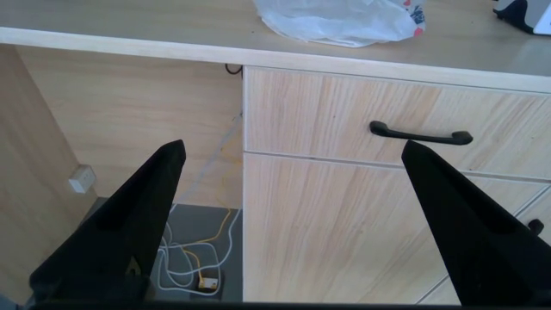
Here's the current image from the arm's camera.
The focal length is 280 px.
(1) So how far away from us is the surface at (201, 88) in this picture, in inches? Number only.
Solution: 34.8
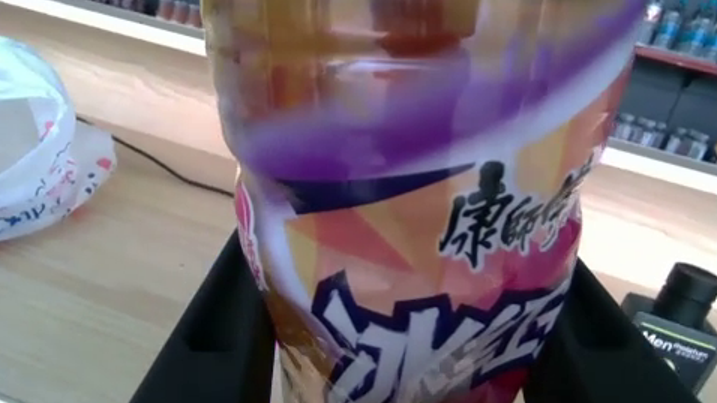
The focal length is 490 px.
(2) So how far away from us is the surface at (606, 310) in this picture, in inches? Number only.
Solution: 3.4
